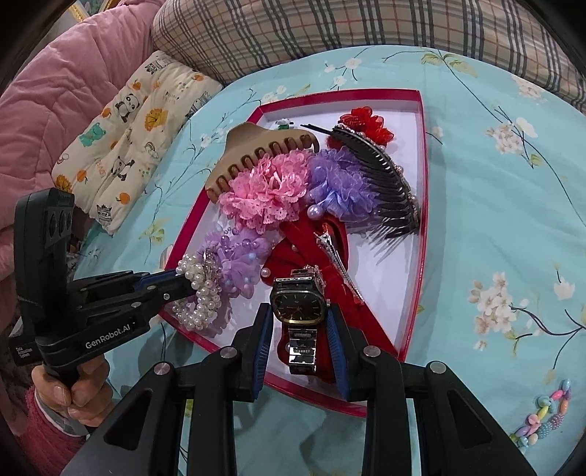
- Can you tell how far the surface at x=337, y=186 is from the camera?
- 0.149 m
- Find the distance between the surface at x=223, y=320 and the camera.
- 0.172 m
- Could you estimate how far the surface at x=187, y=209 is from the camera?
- 0.266 m
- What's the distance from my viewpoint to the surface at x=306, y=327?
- 0.118 m
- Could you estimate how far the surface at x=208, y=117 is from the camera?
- 0.348 m
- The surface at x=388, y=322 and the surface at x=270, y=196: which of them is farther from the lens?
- the surface at x=270, y=196
